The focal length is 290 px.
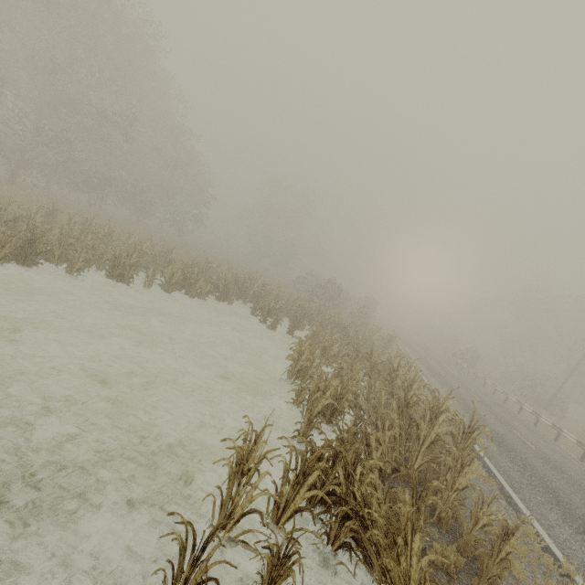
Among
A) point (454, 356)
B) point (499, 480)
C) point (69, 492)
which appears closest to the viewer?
point (69, 492)

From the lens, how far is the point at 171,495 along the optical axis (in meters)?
4.71

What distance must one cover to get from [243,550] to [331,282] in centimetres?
2914

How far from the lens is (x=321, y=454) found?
5016mm

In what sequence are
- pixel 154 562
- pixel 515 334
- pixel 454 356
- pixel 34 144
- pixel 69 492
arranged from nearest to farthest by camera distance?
pixel 154 562 → pixel 69 492 → pixel 34 144 → pixel 454 356 → pixel 515 334

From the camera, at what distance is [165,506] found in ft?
14.8

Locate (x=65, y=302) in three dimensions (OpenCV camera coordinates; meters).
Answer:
(-7.59, 0.32, 9.77)

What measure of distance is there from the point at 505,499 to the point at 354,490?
6095 millimetres

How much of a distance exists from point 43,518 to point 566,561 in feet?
29.6

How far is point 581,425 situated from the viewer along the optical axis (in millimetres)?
26297

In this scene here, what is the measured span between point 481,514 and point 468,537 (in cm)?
44

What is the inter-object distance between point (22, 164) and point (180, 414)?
27.1 metres

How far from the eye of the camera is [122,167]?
2872cm

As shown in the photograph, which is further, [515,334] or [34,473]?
[515,334]

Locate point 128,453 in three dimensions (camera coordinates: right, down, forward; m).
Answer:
(-2.88, 2.83, 5.13)

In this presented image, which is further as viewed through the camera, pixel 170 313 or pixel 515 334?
pixel 515 334

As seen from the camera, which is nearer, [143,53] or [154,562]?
[154,562]

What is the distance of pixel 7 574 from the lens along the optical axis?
309 cm

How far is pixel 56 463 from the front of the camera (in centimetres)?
443
